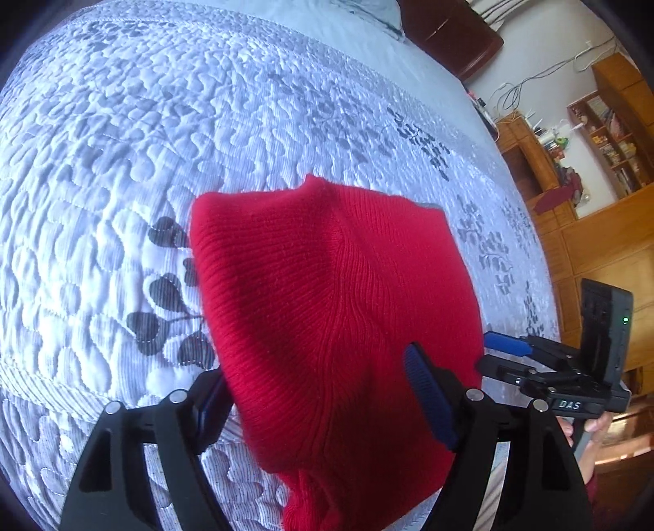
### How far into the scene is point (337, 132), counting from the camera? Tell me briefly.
Measured from the camera, point (337, 132) is 27.7 centimetres away.

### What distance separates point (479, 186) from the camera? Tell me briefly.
Point (479, 186) is at a depth of 50.6 centimetres.

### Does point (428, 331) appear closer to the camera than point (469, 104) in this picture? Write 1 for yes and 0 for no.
1

